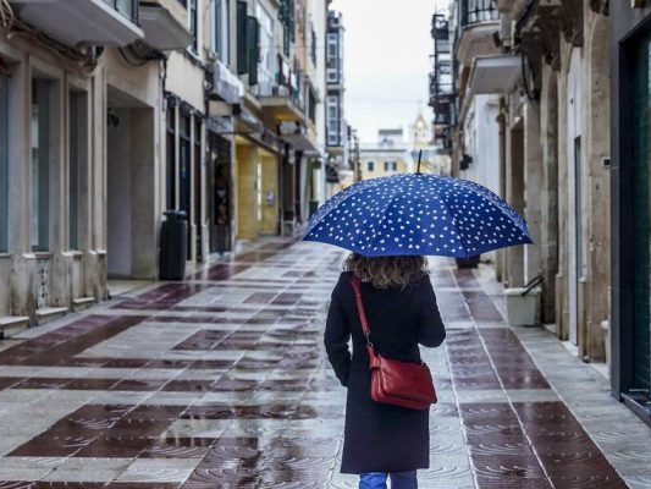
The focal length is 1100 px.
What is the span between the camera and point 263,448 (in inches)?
280

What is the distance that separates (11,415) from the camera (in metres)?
8.26

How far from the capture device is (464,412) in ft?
27.2

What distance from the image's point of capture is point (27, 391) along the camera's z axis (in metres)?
9.29

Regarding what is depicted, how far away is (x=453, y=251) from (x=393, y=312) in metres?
0.39

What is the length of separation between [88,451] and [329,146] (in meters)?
63.2

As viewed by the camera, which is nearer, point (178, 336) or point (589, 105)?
point (589, 105)

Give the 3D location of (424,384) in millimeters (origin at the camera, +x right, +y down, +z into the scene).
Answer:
(402, 569, 4446)

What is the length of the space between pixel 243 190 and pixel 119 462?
1285 inches

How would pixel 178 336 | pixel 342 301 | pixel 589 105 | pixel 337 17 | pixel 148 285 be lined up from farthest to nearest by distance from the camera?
pixel 337 17, pixel 148 285, pixel 178 336, pixel 589 105, pixel 342 301

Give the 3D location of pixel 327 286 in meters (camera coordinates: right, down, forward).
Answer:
(0.05, 0.78, 20.34)

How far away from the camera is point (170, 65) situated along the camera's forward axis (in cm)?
2211

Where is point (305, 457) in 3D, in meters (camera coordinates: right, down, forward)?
(-0.12, 1.33, 6.84)

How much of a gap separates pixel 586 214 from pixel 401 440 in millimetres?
6692

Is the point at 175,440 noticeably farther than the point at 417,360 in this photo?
Yes

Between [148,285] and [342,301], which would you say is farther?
[148,285]

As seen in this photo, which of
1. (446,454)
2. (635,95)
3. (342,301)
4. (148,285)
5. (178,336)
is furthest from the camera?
(148,285)

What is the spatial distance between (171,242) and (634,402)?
46.1 feet

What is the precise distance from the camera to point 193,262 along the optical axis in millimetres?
23960

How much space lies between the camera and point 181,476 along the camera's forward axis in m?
6.39

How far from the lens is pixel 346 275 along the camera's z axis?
4.56 metres

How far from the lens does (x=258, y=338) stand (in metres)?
12.8

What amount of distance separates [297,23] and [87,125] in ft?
98.6
